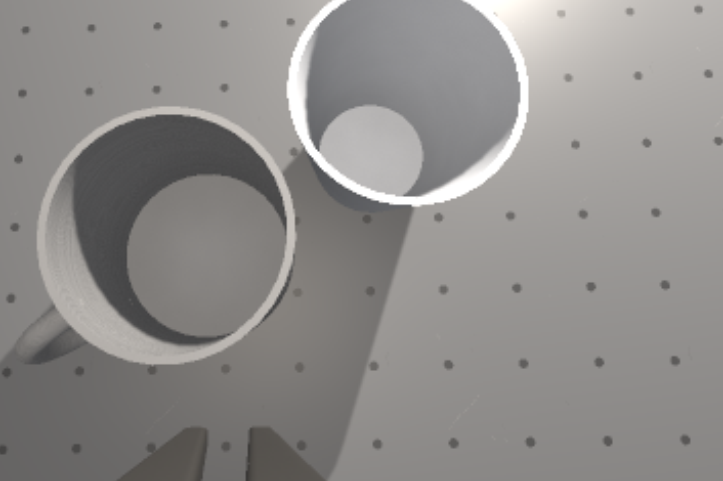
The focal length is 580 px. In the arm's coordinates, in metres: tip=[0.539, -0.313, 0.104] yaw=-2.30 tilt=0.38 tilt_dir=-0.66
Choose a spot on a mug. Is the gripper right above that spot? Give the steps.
Mug: at (160, 240)
Going straight down, the gripper lands at: (265, 356)
Offset right in the picture ≈ -0.055 m
Offset up in the picture ≈ 0.060 m
Picture right, in the arm's axes = (cos(yaw), sin(yaw)) = (cos(-2.30), sin(-2.30)) = (-0.666, -0.746)
Picture up, in the arm's axes = (-sin(yaw), cos(yaw)) = (0.746, -0.666)
Move = offset right × picture right + offset up × picture up = -0.055 × (-0.666, -0.746) + 0.060 × (0.746, -0.666) = (0.081, 0.001) m
Goal = tip + move = (0.539, -0.313) + (0.081, 0.001) = (0.620, -0.312) m
Length of the move = √(0.081² + 0.001²) = 0.081 m
Lined up (within 0.02 m)? 0.081 ≥ 0.02, so no
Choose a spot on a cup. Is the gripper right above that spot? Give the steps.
Cup: at (406, 95)
Going straight down, the gripper lands at: (265, 356)
Offset right in the picture ≈ 0.073 m
Offset up in the picture ≈ 0.131 m
Picture right, in the arm's axes = (cos(yaw), sin(yaw)) = (cos(-2.30), sin(-2.30)) = (-0.666, -0.746)
Picture up, in the arm's axes = (-sin(yaw), cos(yaw)) = (0.746, -0.666)
Move = offset right × picture right + offset up × picture up = 0.073 × (-0.666, -0.746) + 0.131 × (0.746, -0.666) = (0.049, -0.142) m
Goal = tip + move = (0.539, -0.313) + (0.049, -0.142) = (0.588, -0.455) m
Length of the move = √(0.049² + (-0.142)²) = 0.150 m
Lined up (within 0.02 m)? 0.150 ≥ 0.02, so no
